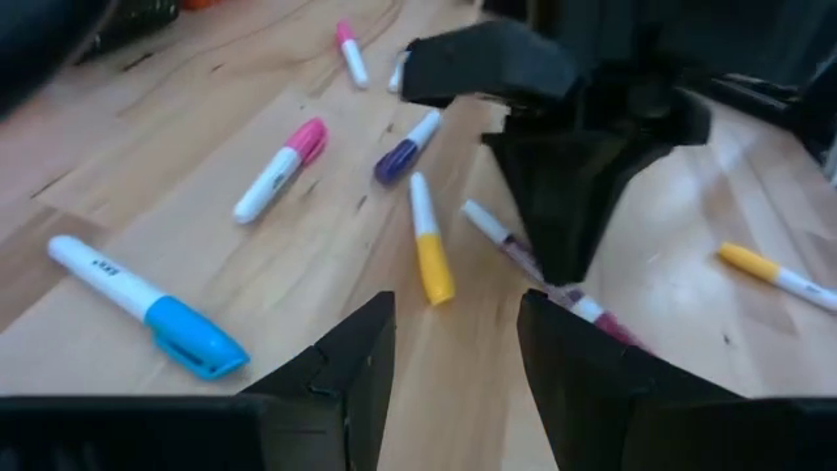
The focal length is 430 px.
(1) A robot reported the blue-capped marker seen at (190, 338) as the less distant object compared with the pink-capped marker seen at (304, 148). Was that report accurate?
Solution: yes
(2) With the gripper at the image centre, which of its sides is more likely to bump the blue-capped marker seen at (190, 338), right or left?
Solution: left
